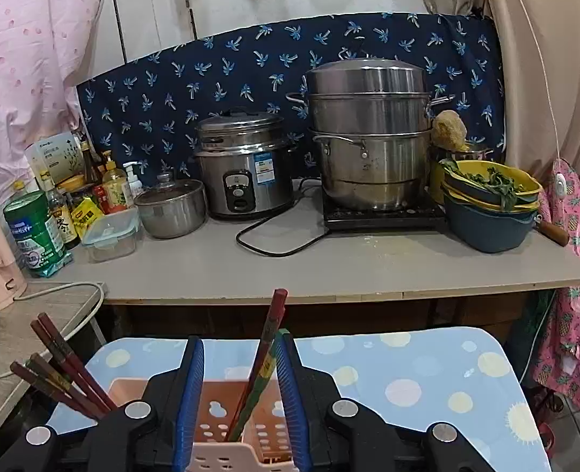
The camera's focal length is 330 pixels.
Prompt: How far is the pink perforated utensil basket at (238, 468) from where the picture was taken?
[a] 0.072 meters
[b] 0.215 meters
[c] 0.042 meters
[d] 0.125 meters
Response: b

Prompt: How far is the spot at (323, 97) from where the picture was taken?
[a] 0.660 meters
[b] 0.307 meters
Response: a

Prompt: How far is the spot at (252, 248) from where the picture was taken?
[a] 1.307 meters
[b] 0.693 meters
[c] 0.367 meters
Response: b

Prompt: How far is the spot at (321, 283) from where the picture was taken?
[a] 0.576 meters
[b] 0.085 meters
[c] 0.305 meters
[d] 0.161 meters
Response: a

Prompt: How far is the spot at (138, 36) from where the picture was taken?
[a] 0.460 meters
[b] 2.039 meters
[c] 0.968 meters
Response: c

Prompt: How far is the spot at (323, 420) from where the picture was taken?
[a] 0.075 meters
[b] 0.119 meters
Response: a

